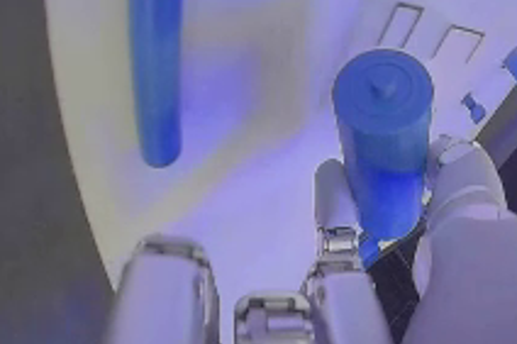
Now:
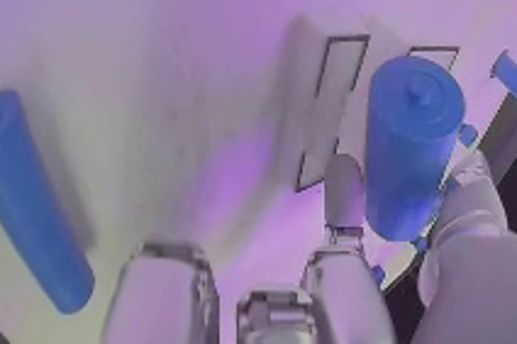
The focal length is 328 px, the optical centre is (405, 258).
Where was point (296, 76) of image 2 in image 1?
[364, 28]
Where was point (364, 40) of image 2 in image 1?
[420, 10]
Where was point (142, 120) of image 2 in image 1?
[252, 28]
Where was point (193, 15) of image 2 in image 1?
out of view
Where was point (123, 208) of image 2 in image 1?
[215, 96]
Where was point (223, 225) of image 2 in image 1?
[279, 138]
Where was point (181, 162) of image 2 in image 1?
[268, 71]
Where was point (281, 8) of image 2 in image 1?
out of view
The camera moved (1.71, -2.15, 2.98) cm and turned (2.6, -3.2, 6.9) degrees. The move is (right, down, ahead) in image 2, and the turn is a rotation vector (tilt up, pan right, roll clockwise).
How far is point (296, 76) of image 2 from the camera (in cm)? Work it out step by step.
Same point in image 1: (364, 28)
Lens distortion: too large to triangulate
Estimated depth ≈ 10.0 cm
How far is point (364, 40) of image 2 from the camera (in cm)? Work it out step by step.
Same point in image 1: (420, 10)
Lens distortion: too large to triangulate
Estimated depth ≈ 9.8 cm
